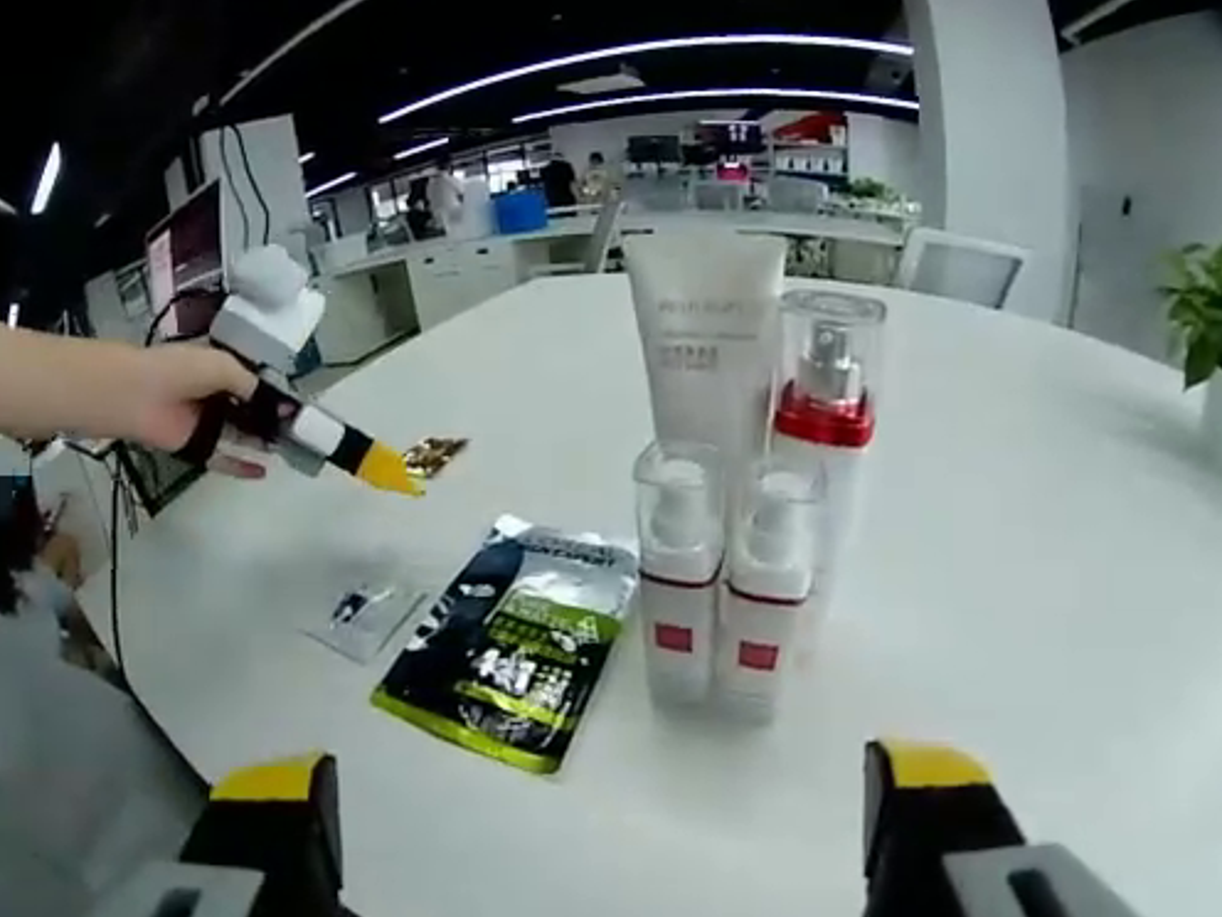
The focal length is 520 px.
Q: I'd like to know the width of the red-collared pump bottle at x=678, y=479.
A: 2.6 centimetres
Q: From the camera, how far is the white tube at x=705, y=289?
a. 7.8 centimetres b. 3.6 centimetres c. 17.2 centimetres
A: c
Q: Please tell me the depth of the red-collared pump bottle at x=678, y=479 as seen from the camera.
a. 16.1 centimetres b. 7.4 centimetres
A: a
